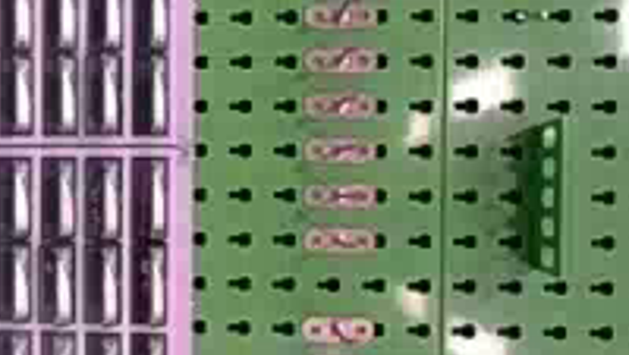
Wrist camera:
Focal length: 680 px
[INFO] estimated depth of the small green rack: 745 mm
